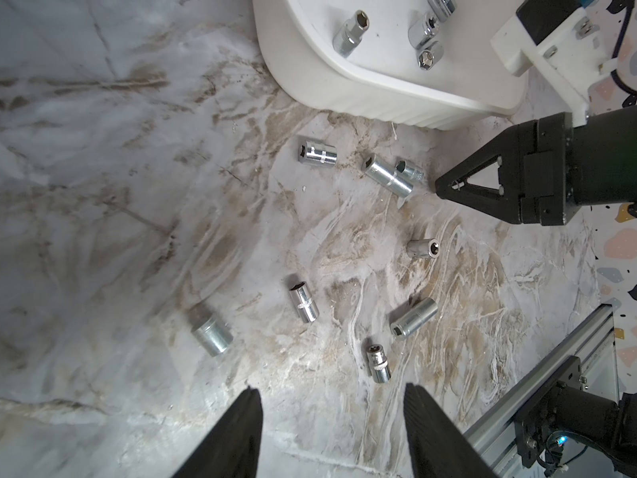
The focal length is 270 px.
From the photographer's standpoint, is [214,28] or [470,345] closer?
[214,28]

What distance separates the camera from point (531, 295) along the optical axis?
36.0 centimetres

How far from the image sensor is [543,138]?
162mm

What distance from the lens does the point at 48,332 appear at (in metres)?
0.14

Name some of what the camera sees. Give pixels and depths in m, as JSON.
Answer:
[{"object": "storage box", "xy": [370, 95], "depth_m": 0.172}, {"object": "long socket", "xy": [387, 180], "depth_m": 0.226}, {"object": "short socket", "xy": [409, 170], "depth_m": 0.239}, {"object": "tabletop", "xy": [80, 206], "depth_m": 0.144}]

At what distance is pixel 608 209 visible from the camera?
502 millimetres

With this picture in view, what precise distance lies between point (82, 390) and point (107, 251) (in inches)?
2.60

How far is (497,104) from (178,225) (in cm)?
29.0

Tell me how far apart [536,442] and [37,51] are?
56.2 cm

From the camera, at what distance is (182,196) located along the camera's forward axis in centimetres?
16.5

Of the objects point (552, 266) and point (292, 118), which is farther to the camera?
point (552, 266)

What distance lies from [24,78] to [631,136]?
1.057 feet

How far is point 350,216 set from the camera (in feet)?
0.72

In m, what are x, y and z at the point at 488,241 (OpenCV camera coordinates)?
(0.207, 0.003, 0.314)

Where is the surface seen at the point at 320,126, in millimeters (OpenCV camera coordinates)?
(2, -81, 212)

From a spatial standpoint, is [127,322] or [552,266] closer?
[127,322]

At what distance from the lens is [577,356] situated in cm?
41.0

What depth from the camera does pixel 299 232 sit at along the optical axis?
19.9cm
